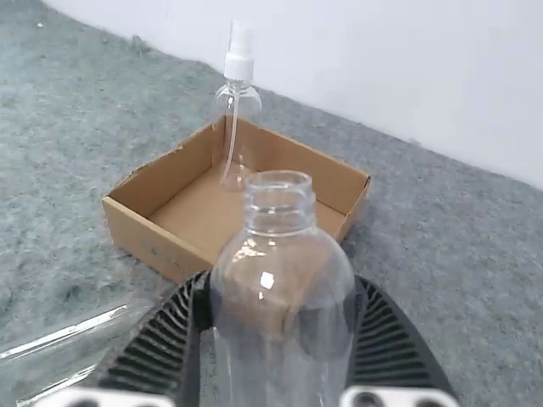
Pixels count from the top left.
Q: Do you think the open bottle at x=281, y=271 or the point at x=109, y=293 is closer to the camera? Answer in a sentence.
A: The nearer one is the open bottle at x=281, y=271.
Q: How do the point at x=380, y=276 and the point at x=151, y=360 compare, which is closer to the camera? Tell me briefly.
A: Looks like the point at x=151, y=360.
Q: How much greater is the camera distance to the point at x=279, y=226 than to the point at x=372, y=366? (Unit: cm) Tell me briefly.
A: Something like 2.1 cm.
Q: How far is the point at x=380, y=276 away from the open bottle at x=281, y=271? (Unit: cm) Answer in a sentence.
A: It's about 23.6 cm.
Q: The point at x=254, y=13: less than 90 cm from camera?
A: yes
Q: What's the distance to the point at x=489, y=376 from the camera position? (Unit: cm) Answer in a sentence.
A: I'd say 27.4 cm.
